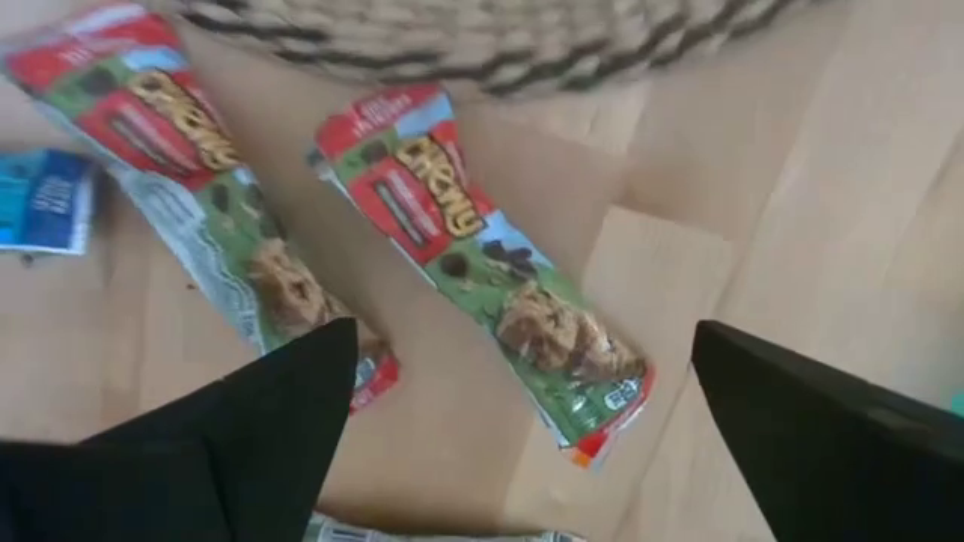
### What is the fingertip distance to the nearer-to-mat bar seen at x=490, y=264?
It's 31mm.

